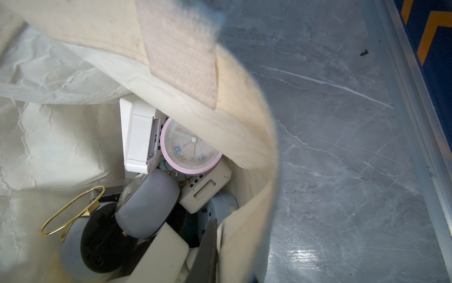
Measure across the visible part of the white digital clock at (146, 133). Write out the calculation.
Actual span: about 4.8 cm
Opposite edges: (122, 135), (160, 133)
Span in pixels = sqrt((160 - 122)^2 + (135 - 133)^2) = 38 px
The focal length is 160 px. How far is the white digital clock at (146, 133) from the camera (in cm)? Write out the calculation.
Distance from the camera = focal length * actual span / span in pixels = 160 * 4.8 / 38 = 20.2 cm
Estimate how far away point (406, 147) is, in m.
0.252
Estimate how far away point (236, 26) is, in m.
0.352
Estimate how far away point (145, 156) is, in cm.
20.5
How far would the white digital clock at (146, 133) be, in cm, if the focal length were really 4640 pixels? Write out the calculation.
Distance from the camera = focal length * actual span / span in pixels = 4640 * 4.8 / 38 = 586.1 cm
